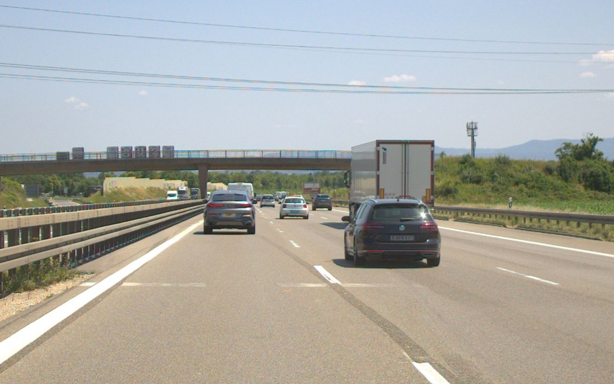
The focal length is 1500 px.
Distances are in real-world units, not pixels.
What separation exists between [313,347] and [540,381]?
2993mm

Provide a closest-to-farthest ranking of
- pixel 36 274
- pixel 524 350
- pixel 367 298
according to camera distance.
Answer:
pixel 524 350 < pixel 367 298 < pixel 36 274

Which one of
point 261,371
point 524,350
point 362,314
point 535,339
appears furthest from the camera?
point 362,314

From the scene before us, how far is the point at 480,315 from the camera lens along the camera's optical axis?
718 inches

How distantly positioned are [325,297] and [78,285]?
4.76m

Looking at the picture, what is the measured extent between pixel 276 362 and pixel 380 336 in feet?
8.62

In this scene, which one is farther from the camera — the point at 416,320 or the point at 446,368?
the point at 416,320

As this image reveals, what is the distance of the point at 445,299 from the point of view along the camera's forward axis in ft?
69.1

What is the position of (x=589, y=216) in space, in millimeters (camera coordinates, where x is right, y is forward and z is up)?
(10683, 56919, -928)

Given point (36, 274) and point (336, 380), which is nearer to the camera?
point (336, 380)

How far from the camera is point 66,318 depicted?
17.8 metres

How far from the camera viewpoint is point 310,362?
13.3 meters

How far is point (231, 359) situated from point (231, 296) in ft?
25.2

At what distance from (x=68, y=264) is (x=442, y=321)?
10.2 m

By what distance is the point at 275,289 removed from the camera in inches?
906

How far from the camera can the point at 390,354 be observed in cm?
1395

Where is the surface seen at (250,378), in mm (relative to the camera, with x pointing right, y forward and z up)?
(-467, 12282, -1517)

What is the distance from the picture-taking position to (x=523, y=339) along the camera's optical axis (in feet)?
51.1

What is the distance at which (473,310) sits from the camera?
19.4 metres

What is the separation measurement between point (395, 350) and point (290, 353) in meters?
1.05

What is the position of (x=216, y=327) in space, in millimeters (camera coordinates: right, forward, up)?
(-1001, 16582, -1497)

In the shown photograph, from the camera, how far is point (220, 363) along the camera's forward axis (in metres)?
13.2

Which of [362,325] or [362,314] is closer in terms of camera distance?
[362,325]
